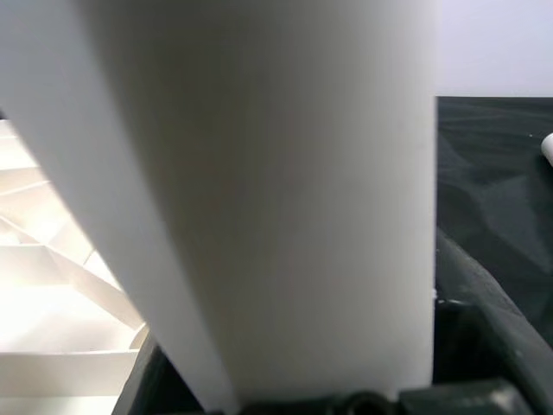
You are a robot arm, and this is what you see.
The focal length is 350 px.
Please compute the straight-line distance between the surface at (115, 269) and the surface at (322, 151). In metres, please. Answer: 0.039 metres
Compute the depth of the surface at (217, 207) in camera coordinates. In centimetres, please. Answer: 4.9 centimetres
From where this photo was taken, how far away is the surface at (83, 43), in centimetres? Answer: 4.3 centimetres
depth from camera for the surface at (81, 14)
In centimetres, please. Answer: 4.1 centimetres
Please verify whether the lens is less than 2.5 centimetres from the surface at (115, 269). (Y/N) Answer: N
